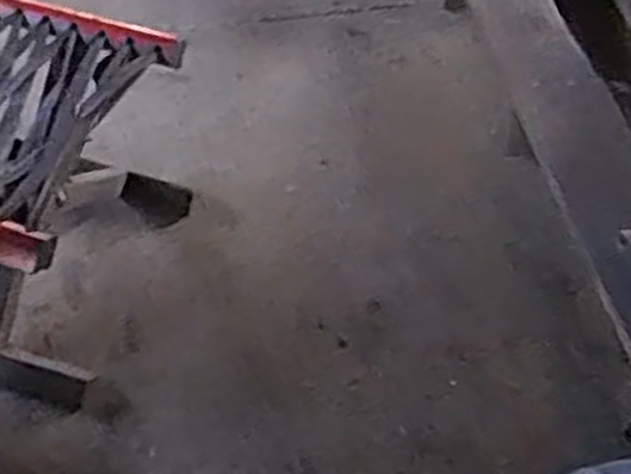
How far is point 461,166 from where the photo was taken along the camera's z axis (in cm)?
101.7

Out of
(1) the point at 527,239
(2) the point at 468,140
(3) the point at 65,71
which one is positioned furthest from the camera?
(2) the point at 468,140

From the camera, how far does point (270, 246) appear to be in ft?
3.114

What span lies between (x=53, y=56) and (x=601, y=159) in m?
0.523

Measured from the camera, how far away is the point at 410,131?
3.439 feet

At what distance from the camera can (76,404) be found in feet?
2.710

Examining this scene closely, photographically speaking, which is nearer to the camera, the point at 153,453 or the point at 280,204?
the point at 153,453

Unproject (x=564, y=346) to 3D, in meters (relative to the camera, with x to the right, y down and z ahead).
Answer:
(0.227, 0.100, 0.859)

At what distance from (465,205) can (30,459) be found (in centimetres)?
49.9

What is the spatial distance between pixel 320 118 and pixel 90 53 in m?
0.331

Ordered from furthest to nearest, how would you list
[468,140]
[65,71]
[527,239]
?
[468,140], [527,239], [65,71]

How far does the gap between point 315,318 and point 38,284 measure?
0.268m

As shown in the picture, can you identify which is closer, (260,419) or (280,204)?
(260,419)

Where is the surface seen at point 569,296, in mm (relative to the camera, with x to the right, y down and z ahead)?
(234, 55, 869)

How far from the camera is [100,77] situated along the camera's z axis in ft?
2.566

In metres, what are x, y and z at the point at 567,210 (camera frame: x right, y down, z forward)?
(0.241, -0.025, 0.901)

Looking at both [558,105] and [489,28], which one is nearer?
[558,105]

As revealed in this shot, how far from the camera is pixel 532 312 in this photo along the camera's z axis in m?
0.895

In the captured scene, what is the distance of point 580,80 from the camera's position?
3.230ft

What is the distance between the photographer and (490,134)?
3.344 feet

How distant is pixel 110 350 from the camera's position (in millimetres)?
859

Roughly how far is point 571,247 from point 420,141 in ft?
0.767

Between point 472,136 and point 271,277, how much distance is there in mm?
287
